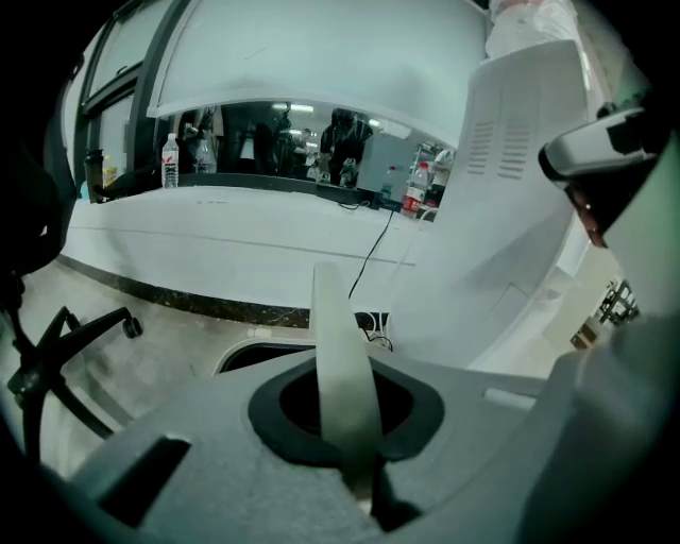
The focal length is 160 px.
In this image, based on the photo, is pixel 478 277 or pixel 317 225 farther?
pixel 317 225

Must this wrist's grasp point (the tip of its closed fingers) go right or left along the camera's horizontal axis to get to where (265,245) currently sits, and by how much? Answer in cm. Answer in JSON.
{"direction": "left", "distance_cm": 19.0}

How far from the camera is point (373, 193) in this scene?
46.2 centimetres

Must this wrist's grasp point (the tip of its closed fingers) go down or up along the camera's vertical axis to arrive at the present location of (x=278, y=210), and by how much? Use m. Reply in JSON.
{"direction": "up", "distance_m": 0.182}

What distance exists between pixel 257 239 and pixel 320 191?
26.3cm

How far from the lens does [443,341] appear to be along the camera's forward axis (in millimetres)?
288

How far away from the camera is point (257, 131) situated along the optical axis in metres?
0.910

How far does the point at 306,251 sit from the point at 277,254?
0.072 meters

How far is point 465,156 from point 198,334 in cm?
87.4

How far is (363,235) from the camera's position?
38.0cm

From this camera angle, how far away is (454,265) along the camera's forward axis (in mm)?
293

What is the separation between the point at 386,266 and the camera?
0.431 meters

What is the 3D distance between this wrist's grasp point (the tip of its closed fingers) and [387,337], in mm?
433

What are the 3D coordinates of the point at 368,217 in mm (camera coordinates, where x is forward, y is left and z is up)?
(378, -68, 128)

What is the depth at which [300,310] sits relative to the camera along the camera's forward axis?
48.1cm

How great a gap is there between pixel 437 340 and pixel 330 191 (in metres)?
0.489

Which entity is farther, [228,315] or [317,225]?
[228,315]

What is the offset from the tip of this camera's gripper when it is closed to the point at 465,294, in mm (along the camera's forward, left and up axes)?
(147, -230, 5)

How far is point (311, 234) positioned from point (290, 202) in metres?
0.096

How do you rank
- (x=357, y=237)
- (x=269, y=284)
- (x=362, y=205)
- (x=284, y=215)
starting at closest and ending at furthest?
(x=284, y=215) < (x=357, y=237) < (x=269, y=284) < (x=362, y=205)

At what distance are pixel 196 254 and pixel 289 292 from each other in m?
0.285

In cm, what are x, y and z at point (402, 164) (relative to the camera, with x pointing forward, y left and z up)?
(73.2, -32.9, 56.1)

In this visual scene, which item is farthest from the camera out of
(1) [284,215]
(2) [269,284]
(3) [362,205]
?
(3) [362,205]

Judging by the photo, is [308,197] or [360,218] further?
[308,197]

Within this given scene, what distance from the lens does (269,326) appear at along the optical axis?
0.497 meters

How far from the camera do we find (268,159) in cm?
105.4

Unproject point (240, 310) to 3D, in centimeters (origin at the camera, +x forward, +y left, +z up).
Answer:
(45.7, 31.9, -13.3)
